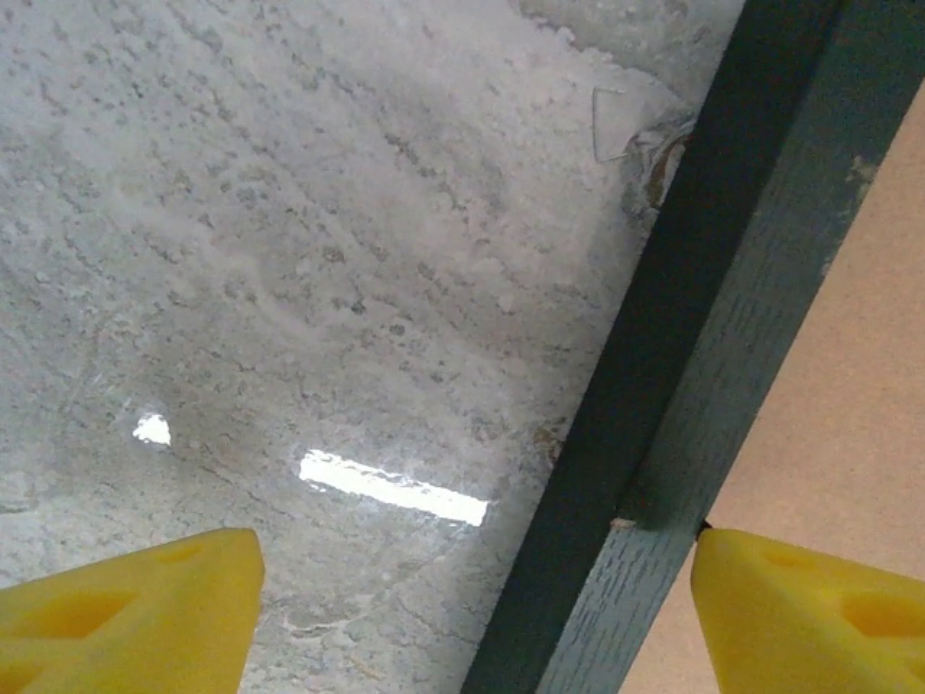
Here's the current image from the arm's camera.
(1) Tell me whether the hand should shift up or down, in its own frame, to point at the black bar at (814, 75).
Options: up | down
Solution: up
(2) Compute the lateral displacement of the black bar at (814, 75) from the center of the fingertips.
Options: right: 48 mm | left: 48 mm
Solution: right: 48 mm
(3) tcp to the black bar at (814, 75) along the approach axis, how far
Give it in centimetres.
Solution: 2.2 cm
